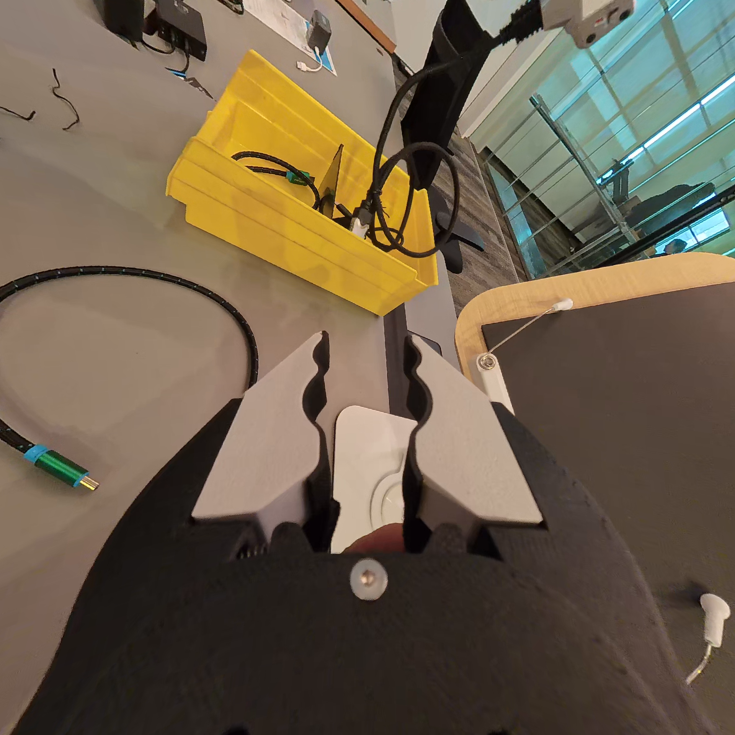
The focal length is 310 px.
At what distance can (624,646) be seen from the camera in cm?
4.6

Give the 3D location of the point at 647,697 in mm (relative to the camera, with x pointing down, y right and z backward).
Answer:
(42, 36, -39)

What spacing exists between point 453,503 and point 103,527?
245mm

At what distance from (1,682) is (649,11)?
20.288 ft

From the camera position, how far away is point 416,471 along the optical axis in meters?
0.072

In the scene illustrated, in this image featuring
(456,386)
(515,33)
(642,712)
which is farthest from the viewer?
(515,33)

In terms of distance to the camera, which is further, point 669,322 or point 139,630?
point 669,322

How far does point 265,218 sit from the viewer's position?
306mm

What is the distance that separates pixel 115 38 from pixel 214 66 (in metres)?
0.238

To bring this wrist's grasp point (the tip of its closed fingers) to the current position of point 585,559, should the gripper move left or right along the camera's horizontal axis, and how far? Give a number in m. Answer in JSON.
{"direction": "right", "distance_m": 0.039}

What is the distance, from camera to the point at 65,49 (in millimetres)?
333

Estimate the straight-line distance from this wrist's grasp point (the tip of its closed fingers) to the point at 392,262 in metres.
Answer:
0.236

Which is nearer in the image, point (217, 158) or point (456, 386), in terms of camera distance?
point (456, 386)

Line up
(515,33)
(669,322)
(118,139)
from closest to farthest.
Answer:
1. (669,322)
2. (515,33)
3. (118,139)

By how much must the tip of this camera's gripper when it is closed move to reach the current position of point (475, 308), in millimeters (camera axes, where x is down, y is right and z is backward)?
(-35, 92, -110)

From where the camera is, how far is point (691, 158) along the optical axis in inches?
164.42

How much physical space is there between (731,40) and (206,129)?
6381 millimetres

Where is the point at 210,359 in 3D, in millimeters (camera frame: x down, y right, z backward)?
(-8, -146, -287)

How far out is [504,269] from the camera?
10.193 feet

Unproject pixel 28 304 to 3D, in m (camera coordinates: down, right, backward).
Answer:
(-0.046, -0.248, -0.225)

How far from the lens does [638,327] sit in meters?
0.228

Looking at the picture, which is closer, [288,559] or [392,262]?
[288,559]

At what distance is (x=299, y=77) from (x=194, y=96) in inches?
18.49

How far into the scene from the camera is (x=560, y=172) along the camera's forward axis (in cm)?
419.2

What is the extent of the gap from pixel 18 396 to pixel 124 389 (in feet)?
0.180

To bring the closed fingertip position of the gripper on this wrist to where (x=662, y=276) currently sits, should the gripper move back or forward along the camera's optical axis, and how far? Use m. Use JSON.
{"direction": "forward", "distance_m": 0.092}

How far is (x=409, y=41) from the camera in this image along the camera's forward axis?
370.1 cm
